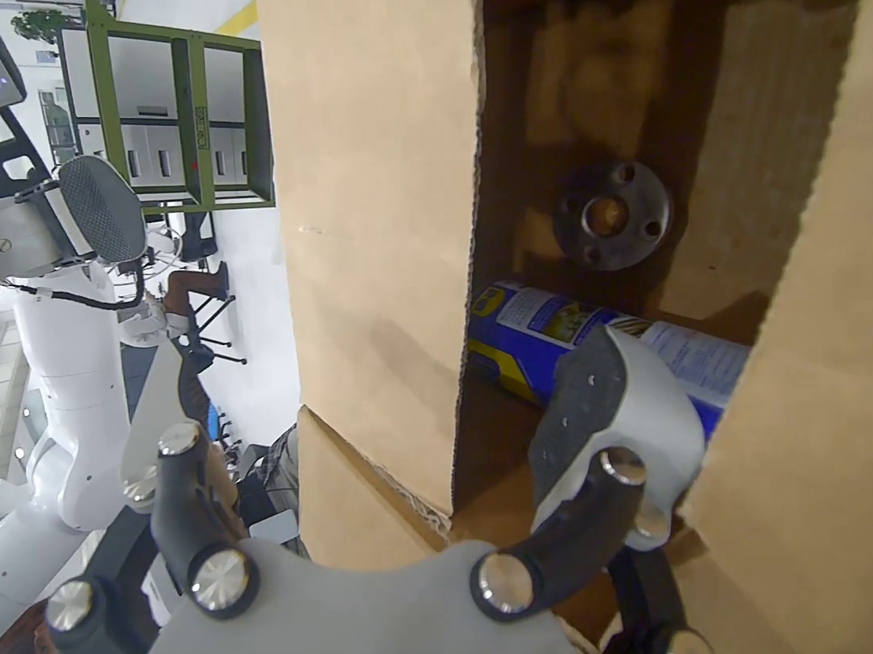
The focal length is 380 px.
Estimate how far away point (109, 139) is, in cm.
139.3
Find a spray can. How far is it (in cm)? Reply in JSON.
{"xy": [521, 329], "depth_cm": 19.6}
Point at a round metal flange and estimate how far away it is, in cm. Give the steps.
Location: (616, 211)
Opposite edges: (554, 216), (671, 216)
Apparent size = 671 - 554 = 117 px
True size: about 5.5 cm
Depth = focal length * true size / apparent size = 380 * 5.5 / 117 = 17.9 cm
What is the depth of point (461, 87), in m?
0.084
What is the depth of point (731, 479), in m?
0.065
